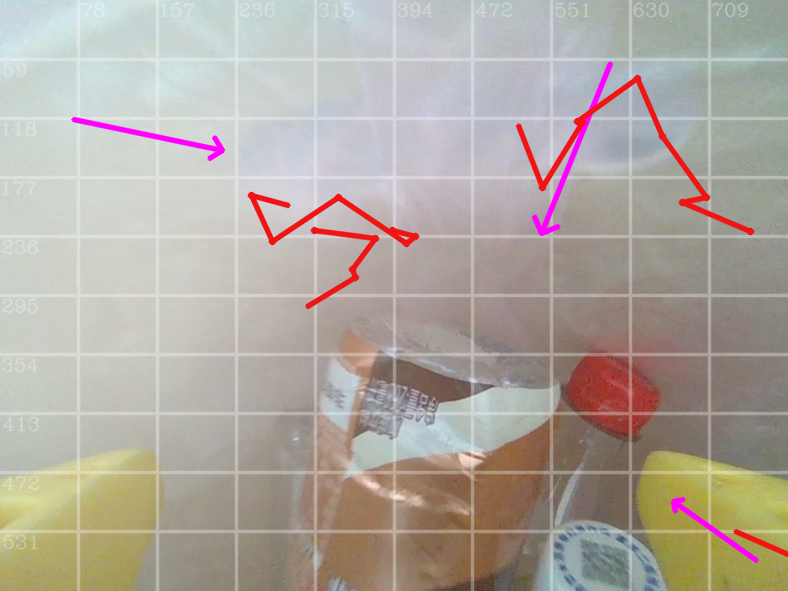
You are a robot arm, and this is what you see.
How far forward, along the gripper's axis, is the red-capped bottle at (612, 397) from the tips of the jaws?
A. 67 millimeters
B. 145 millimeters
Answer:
A.
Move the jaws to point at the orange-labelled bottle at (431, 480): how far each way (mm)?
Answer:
6 millimeters to the right, 7 millimeters down.
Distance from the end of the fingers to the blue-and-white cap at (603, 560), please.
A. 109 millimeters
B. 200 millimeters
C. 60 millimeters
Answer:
C.
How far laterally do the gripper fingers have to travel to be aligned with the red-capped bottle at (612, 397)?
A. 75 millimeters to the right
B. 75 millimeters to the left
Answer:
A.
